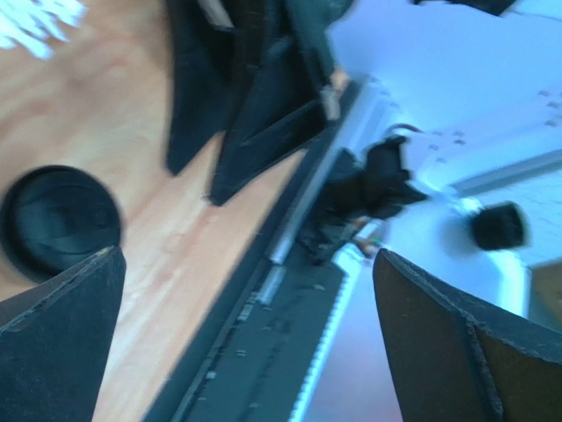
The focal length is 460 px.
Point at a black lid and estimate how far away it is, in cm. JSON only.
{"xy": [58, 215], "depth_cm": 30.7}
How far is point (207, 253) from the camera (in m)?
0.506
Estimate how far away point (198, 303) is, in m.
0.483
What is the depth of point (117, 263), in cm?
14.4
